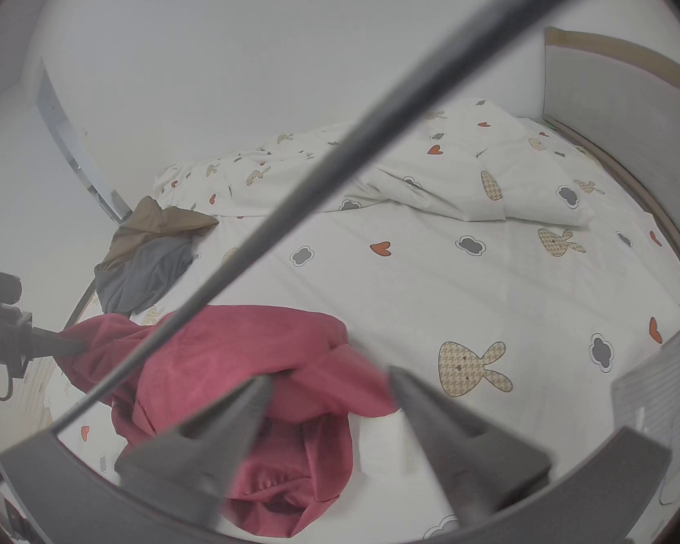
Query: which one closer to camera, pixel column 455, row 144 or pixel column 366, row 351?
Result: pixel column 366, row 351
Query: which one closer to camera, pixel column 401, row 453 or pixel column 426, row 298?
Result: pixel column 401, row 453
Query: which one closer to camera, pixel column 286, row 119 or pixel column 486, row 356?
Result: pixel column 486, row 356
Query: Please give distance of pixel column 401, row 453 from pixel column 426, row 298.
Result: 7.0 in
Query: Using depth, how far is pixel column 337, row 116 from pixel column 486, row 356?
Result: 36.4 in
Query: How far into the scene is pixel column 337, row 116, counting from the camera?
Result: 29.2 in
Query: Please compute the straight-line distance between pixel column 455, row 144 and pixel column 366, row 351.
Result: 20.5 in
